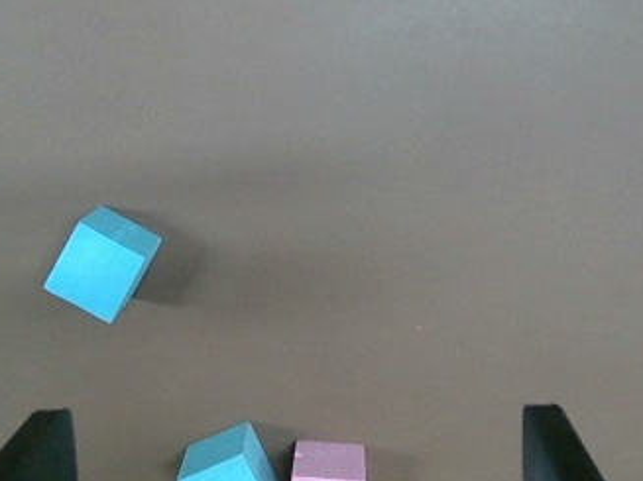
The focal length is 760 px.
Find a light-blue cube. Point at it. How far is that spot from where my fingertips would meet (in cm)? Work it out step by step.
Where the fingertips would meet: at (300, 417), depth ≈ 16.4 cm
Light-blue cube: at (107, 254), depth ≈ 57.9 cm
Ahead = object depth − fingertip depth = 57.9 − 16.4 = 41.5 cm
Right of the fingertips ≈ -17.5 cm
Down from the fingertips ≈ 2.7 cm
Straight-line distance = √(ahead² + right² + down²) = √(41.5² + (-17.5)² + 2.7²) = 45.1 cm
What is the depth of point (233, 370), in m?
0.653
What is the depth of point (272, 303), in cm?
64.6
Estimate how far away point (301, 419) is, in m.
0.659
